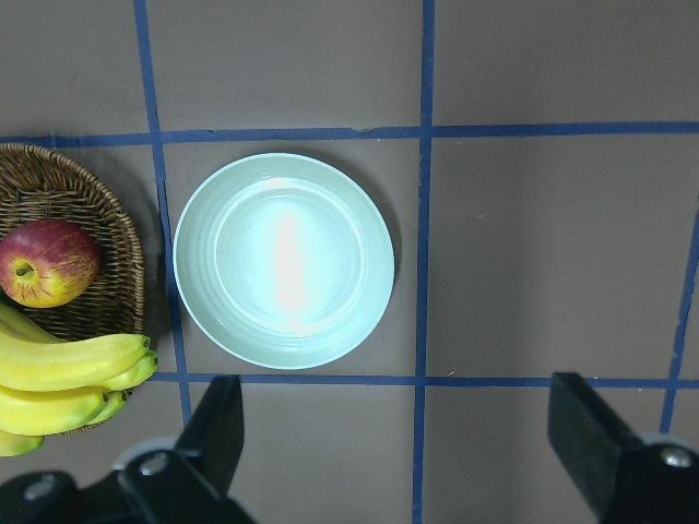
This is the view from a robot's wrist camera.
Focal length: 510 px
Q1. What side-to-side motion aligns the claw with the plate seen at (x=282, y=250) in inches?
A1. 3.4 left

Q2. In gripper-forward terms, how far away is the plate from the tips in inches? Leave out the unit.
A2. 12.1

